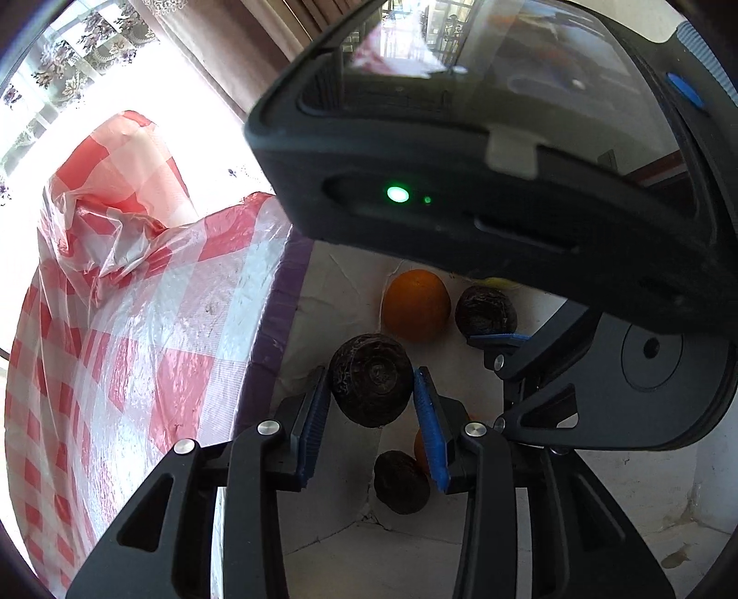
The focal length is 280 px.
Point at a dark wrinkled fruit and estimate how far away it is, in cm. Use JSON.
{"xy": [370, 369], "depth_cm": 11.6}
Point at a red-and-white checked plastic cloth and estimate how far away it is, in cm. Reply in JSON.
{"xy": [139, 321], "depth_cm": 16.5}
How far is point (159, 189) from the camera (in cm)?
22.2
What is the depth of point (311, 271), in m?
0.120
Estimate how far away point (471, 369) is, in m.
0.167
